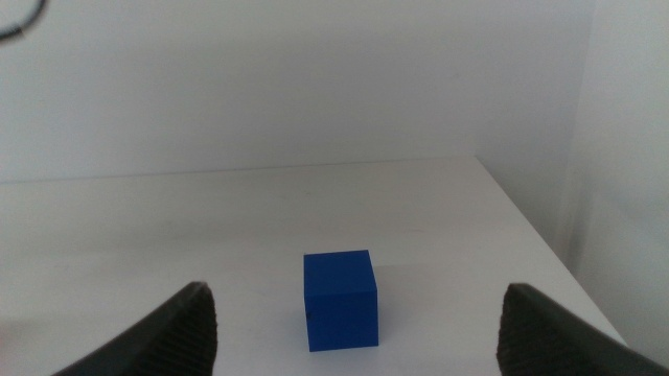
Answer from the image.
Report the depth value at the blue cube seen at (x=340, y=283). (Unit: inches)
12.7 in

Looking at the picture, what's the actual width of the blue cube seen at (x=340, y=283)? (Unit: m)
0.047 m

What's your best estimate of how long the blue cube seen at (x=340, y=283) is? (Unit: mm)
67 mm

